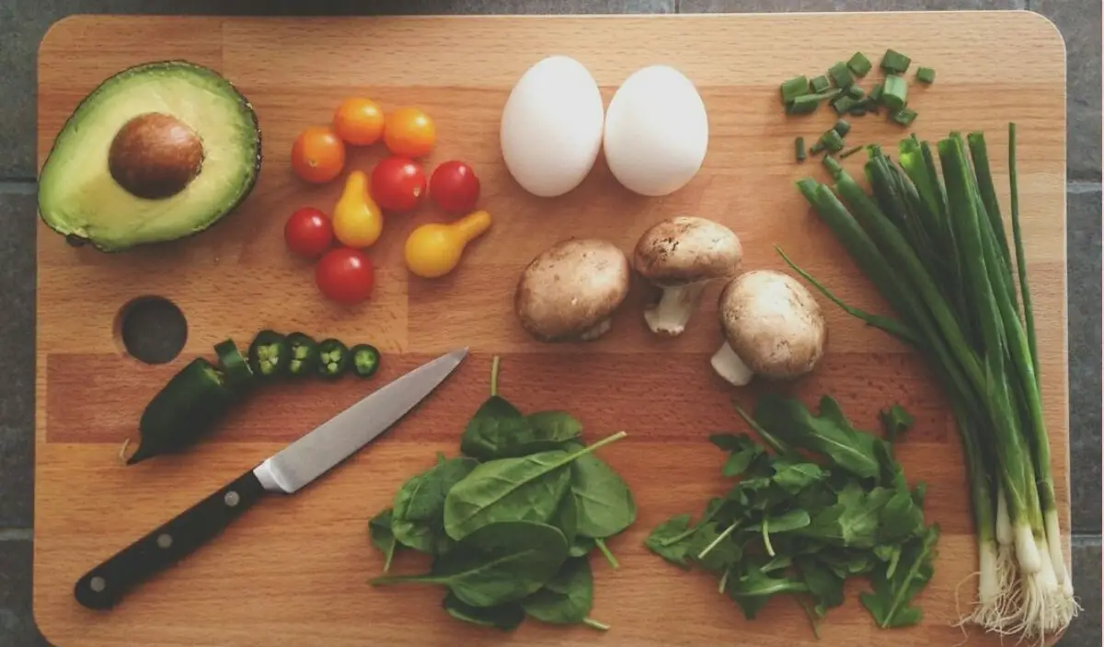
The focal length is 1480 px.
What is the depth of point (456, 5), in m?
0.651
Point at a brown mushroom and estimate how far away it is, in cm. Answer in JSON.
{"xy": [684, 266], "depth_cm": 59.5}
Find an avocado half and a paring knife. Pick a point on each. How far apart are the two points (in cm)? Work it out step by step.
Avocado half: at (151, 158), depth ~ 57.9 cm
Paring knife: at (265, 480), depth ~ 62.6 cm
Gap across the image ~ 13.6 cm
Depth gap = 62.6 - 57.9 = 4.7 cm
Total distance = sqrt(gap across the image**2 + depth gap**2) = sqrt(13.6**2 + 4.7**2) = 14.4 cm
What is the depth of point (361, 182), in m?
0.630
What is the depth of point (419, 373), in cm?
63.0
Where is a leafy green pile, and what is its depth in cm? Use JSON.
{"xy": [810, 515], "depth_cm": 61.3}
